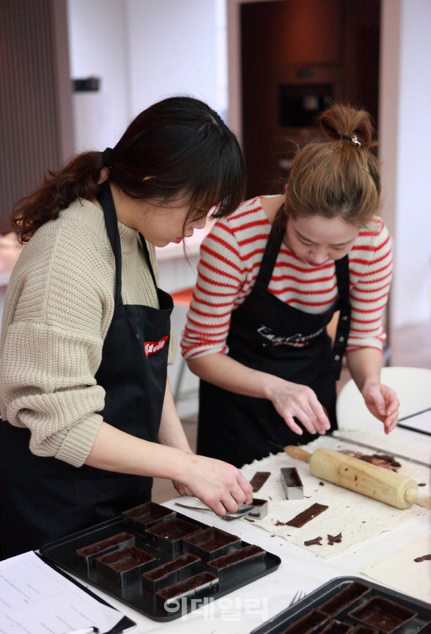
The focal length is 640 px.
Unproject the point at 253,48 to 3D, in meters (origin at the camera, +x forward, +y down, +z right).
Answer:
(4.79, -2.02, 0.29)

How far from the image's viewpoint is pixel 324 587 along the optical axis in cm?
90

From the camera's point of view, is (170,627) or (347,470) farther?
(347,470)

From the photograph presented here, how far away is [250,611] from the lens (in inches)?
33.3

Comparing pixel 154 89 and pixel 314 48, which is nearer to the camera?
pixel 314 48

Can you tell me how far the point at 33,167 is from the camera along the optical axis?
14.2 ft

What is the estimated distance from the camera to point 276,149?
4.95 meters

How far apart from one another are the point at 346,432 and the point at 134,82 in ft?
15.9

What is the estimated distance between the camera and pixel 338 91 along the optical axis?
4.66 meters

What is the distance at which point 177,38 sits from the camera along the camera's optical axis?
5648 millimetres

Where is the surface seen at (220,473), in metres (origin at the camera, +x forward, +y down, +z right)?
(1.02, 0.25, 0.01)

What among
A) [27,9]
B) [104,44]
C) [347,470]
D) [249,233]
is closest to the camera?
[347,470]

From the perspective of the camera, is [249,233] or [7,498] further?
[249,233]

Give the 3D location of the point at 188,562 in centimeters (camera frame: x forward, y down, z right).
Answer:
(90, 35, -4)

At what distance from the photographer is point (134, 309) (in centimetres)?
109

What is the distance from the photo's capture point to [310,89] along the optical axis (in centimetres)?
481

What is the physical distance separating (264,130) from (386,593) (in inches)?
177

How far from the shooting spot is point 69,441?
3.06ft

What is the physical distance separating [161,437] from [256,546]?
424 millimetres

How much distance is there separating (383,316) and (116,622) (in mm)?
3777

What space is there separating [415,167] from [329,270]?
316cm

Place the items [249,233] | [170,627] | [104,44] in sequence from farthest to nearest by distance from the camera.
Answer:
1. [104,44]
2. [249,233]
3. [170,627]

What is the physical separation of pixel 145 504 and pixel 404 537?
17.1 inches
